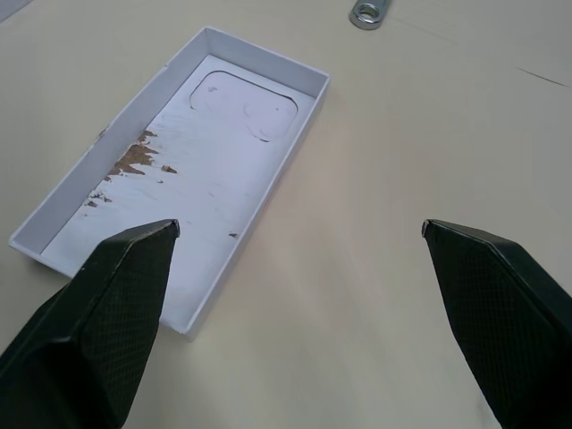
**Tell me the distance from the camera to the lid at 178,174. (in centimeters) No need to be exact.**
23

**Estimate the distance between the camera and pixel 328,230. (in centimeters) No need to be exact.**
21

**camera to pixel 224,382 distance pls
(in centimeters) No need to be exact.**
17

**Which is closer to where the photo was taken from, pixel 551,294 or pixel 200,181?**
pixel 551,294

**At what distance from the camera does pixel 127,115 appear (centimeters)? No need to be exact.**
22

**pixel 102,178 vs pixel 491,395, which is further away**
pixel 102,178

